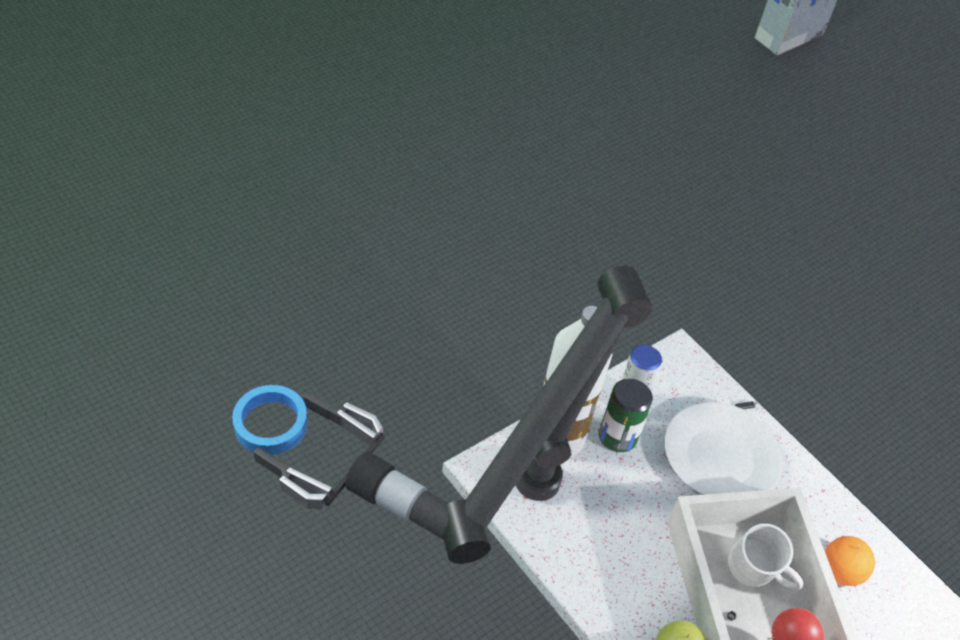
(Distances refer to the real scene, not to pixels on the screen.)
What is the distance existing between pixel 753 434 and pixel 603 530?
328mm

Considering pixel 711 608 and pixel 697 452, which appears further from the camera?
pixel 697 452

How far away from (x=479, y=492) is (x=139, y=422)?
1401mm

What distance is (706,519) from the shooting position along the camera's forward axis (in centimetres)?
189.5

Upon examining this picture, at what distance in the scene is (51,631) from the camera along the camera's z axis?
7.816ft

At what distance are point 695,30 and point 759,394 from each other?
146.5 centimetres

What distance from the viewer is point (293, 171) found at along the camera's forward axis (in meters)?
3.29

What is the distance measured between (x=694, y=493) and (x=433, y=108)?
6.141ft

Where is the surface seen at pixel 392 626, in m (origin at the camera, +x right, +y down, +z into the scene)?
(-0.178, 0.624, 2.469)

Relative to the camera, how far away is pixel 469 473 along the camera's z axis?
6.325ft

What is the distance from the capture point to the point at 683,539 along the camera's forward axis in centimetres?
183.9

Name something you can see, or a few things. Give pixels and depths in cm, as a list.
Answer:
- plate (722, 450): 200.8 cm
- mug (763, 557): 186.4 cm

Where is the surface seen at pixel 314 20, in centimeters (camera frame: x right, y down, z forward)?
(-50.9, -92.1, 372.9)

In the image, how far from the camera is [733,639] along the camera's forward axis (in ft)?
5.87

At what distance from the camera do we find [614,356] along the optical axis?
9.830 feet

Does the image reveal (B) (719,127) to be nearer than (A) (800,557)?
No

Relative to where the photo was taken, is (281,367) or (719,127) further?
(719,127)

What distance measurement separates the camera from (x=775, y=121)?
3662 millimetres
